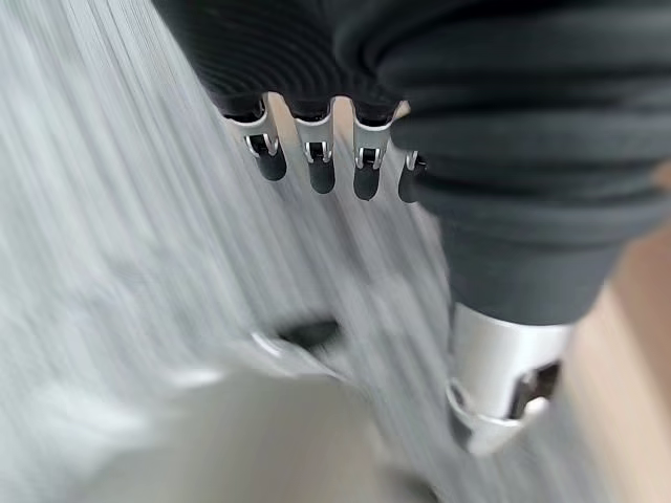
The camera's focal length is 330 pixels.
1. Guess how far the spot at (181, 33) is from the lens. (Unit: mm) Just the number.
70
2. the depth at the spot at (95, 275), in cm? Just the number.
57.1
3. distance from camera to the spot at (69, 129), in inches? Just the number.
22.6
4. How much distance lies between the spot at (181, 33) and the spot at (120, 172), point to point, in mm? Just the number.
631
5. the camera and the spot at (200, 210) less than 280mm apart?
Nope
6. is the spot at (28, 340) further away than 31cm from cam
Yep
